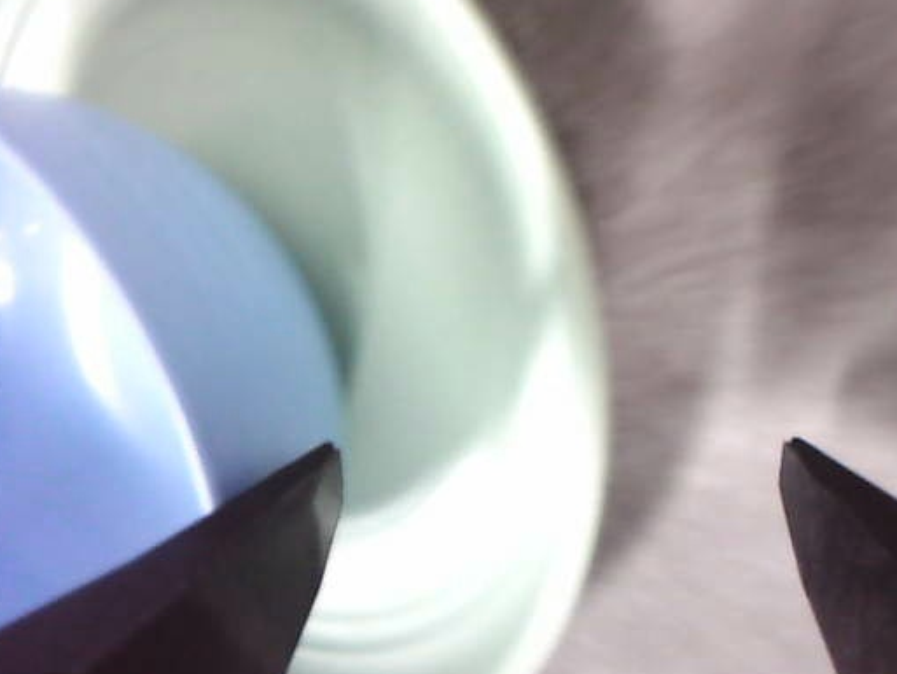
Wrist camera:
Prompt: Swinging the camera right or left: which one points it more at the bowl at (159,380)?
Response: left

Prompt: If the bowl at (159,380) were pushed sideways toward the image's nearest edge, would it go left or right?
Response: left

